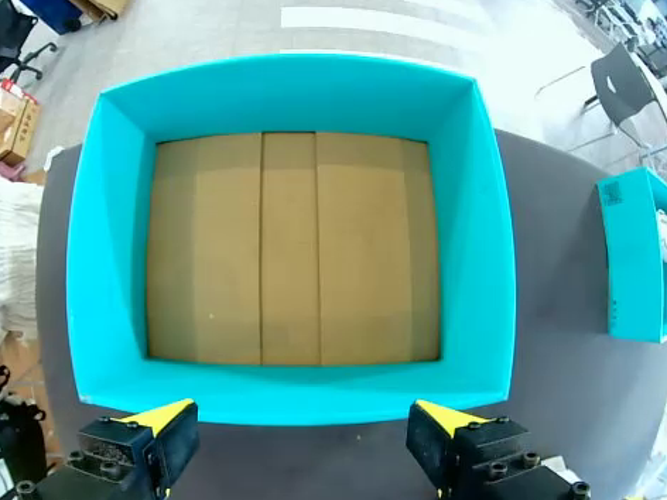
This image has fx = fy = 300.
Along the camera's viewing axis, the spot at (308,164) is 34.8 cm out.
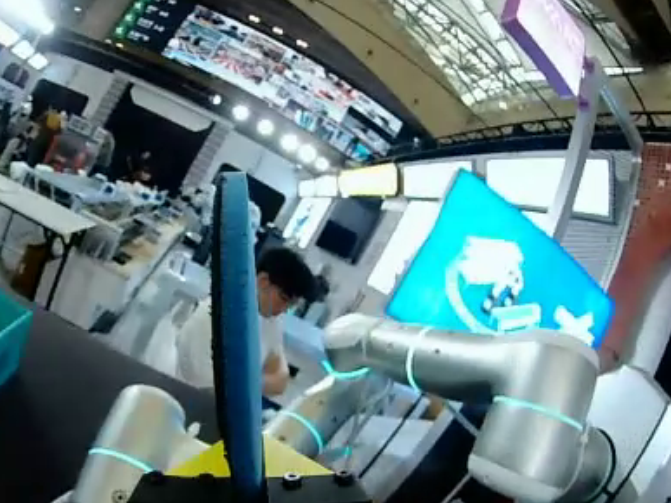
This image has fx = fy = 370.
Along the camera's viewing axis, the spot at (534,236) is 136.9 cm out.
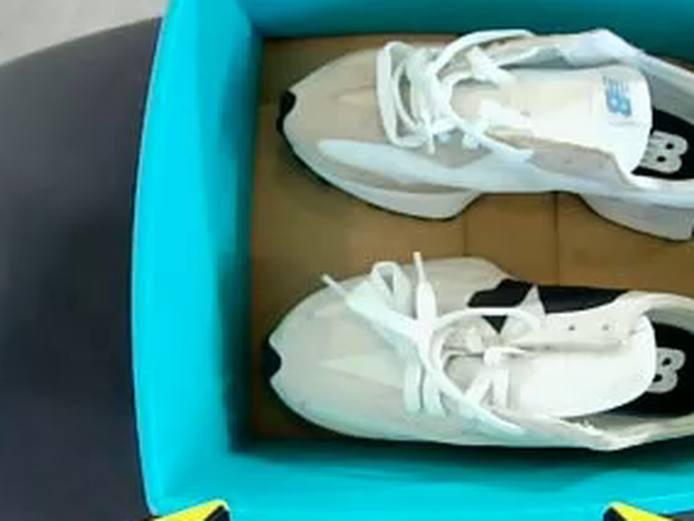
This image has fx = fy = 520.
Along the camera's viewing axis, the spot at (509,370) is 23.3 cm out.
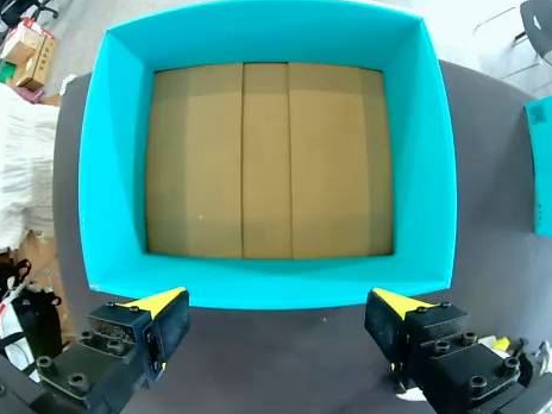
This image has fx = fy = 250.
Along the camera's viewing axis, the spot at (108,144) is 24.2 cm out.
